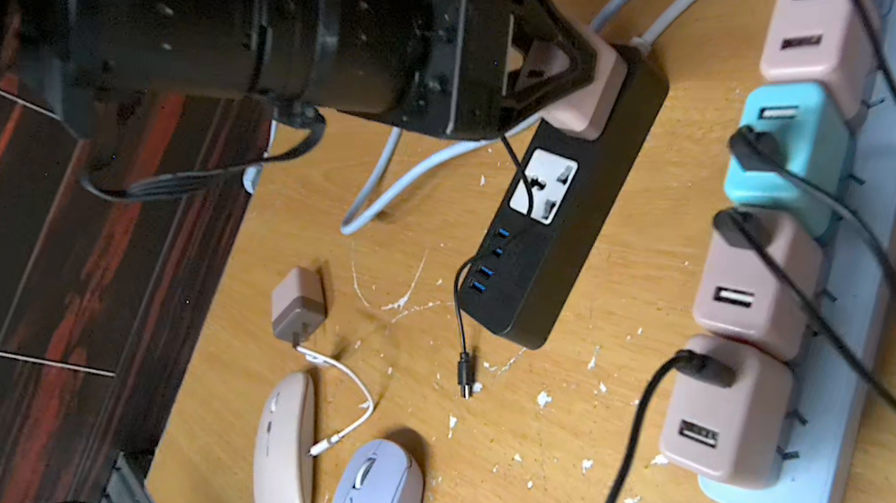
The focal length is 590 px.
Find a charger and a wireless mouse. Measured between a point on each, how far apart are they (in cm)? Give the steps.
Charger: at (722, 433), depth ≈ 18.0 cm
Wireless mouse: at (376, 502), depth ≈ 33.8 cm
Offset in the image plane ≈ 15.5 cm
Depth offset = 33.8 - 18.0 = 15.8 cm
Straight-line distance = sqrt(offset in the image plane^2 + depth offset^2) = sqrt(15.5^2 + 15.8^2) = 22.1 cm
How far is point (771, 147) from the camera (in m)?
0.19
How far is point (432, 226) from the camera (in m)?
0.42
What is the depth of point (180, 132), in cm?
67.3
